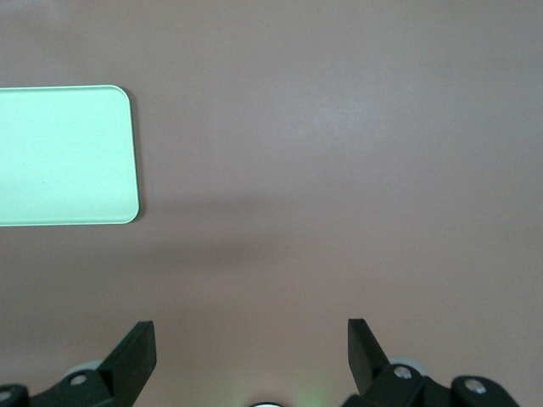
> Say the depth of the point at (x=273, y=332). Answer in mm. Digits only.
697
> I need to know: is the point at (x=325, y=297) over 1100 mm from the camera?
no
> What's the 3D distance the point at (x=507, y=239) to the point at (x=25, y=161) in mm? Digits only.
972
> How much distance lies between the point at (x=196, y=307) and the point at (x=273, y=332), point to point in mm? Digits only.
172
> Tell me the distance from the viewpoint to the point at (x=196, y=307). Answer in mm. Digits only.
690
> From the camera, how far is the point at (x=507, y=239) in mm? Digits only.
657
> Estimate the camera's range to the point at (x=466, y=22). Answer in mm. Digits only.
593
